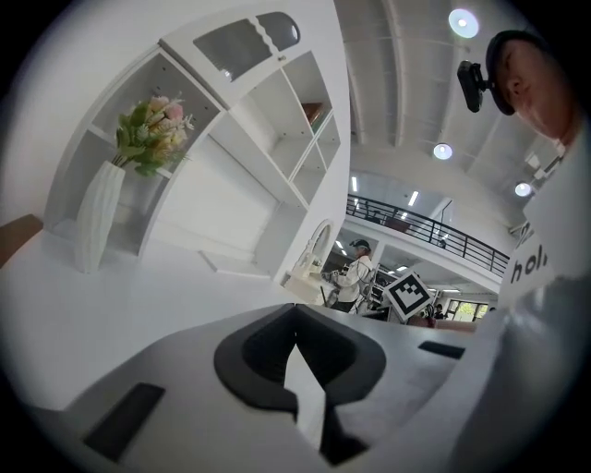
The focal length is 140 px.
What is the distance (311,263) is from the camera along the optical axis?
1.692m

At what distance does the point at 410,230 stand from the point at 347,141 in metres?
4.027

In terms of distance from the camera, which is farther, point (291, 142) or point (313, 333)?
point (291, 142)

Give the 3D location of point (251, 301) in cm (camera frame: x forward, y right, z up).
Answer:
(47.6, -15.8, -23.9)

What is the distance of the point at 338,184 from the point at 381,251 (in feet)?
10.270

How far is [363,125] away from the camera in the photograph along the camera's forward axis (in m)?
4.401

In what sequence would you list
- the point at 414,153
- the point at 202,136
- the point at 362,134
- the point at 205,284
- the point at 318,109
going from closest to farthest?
the point at 202,136, the point at 205,284, the point at 318,109, the point at 414,153, the point at 362,134

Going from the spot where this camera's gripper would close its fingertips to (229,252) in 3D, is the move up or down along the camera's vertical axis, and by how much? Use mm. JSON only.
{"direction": "down", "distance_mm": 45}

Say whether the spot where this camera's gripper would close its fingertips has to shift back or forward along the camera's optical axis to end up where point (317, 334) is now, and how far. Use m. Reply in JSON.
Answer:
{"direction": "back", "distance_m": 0.031}

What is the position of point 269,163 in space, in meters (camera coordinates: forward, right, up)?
(0.550, -0.108, 0.315)

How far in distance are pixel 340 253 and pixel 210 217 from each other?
5343mm

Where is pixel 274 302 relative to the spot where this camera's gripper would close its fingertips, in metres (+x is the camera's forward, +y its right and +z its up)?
(0.461, -0.094, -0.233)

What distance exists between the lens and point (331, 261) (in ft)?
18.068

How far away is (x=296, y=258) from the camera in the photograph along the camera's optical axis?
1.644m

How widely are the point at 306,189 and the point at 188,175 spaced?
0.714 meters

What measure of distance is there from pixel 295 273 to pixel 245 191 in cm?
110.3

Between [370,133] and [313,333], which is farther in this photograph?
[370,133]

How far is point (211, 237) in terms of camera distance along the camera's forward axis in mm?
685

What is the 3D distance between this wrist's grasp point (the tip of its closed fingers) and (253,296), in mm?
492

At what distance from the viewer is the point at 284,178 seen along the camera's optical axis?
640 mm

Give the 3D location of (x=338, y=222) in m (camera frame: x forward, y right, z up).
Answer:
(2.574, 0.834, 0.279)

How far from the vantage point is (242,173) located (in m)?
0.702

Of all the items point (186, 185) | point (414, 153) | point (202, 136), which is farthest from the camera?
point (414, 153)

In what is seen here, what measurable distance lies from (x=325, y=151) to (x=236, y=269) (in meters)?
1.051

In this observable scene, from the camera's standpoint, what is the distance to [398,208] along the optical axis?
4319mm

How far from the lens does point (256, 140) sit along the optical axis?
444 mm

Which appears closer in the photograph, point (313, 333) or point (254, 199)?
point (313, 333)
